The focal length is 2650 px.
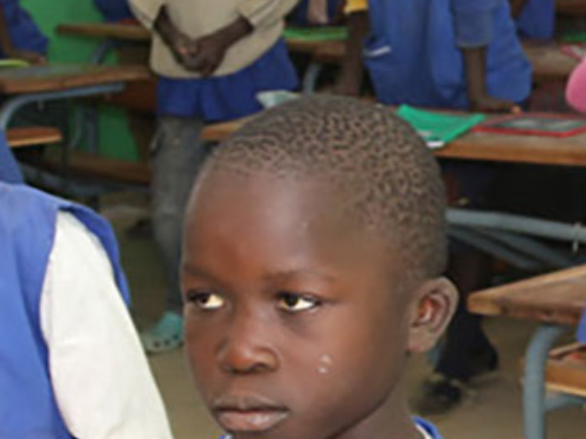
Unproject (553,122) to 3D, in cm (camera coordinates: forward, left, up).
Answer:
(605, -58, 22)

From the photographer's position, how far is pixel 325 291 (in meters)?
1.67

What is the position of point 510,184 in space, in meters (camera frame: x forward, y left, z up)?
(6.51, -0.53, 0.09)

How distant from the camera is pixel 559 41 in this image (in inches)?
330

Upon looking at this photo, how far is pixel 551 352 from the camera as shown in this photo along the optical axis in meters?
4.25

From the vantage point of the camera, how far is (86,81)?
758 cm

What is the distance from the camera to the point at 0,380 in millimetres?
2498

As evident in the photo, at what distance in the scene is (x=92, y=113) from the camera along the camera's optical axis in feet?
30.4

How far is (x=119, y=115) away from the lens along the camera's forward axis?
9305mm

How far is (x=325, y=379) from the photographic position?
1.66 m

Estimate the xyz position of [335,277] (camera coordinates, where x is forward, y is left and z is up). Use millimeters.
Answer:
(1678, -27, -36)

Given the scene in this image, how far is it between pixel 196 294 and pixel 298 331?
0.07 meters

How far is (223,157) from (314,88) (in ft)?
19.3

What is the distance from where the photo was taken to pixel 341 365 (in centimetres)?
167
